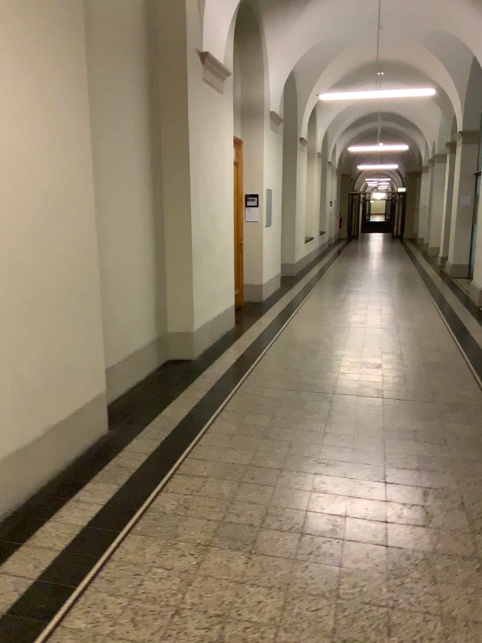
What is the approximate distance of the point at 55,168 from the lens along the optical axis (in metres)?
2.97

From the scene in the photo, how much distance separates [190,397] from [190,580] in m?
2.15

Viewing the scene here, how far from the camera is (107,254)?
162 inches

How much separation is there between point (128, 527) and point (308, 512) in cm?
91

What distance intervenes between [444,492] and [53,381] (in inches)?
89.6

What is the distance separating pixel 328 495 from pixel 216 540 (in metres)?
0.72

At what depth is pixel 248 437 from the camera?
143 inches

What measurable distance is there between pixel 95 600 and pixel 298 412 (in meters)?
2.23

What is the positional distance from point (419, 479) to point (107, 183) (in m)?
3.01

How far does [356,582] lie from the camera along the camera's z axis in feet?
7.32

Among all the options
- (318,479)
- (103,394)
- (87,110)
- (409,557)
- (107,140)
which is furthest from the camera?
(107,140)

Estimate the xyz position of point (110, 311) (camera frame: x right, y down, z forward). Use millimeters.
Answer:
(-1026, -23, 4223)

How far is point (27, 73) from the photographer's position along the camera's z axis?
2711 mm

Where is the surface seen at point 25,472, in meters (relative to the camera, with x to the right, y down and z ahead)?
(-1.13, 0.83, 2.82)

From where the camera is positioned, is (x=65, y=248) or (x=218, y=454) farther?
(x=218, y=454)

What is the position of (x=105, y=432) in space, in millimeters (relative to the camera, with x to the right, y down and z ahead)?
(-937, 818, 3713)

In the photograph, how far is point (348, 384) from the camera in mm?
4664

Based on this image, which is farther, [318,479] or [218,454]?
[218,454]

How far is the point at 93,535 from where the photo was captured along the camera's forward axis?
8.41ft

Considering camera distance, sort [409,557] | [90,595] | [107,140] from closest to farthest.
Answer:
1. [90,595]
2. [409,557]
3. [107,140]

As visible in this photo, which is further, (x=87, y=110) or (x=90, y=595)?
(x=87, y=110)

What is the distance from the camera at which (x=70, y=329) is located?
10.6ft

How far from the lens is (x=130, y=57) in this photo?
14.3 ft
